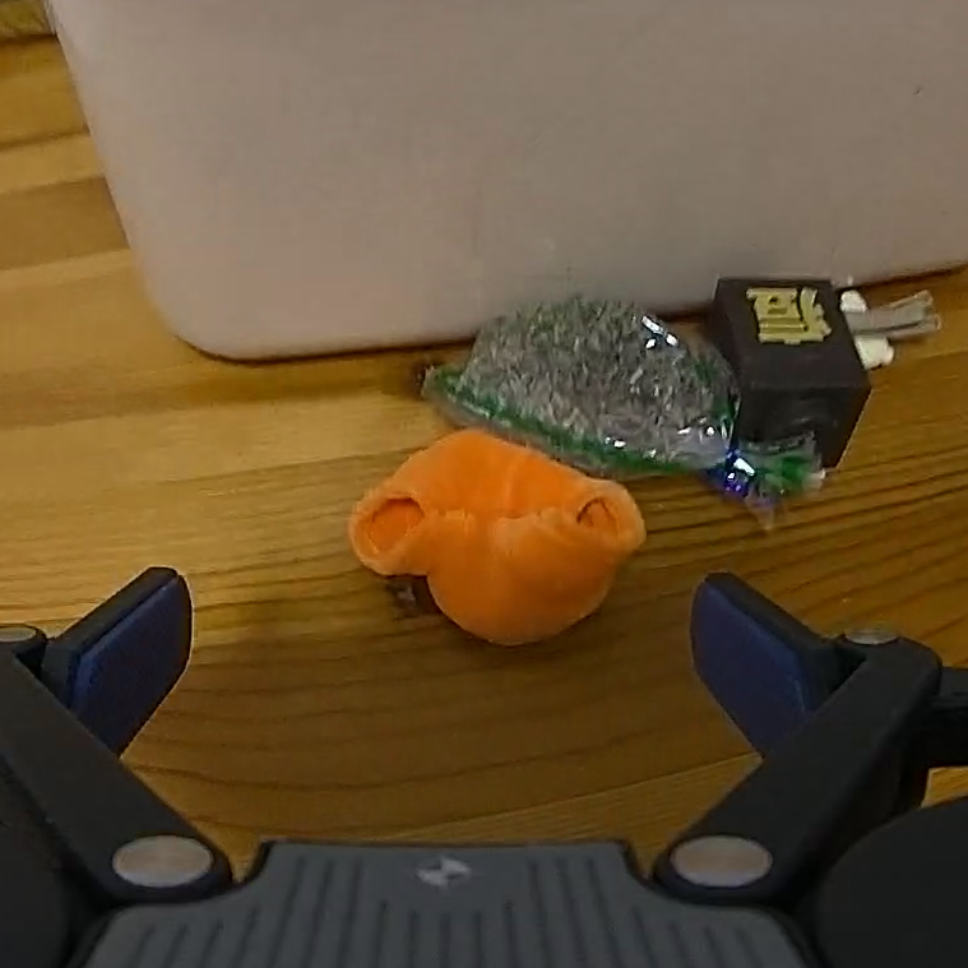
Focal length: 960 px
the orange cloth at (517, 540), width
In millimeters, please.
I'd estimate 52 mm.
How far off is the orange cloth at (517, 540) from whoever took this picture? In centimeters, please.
Somewhere near 19.2 cm.
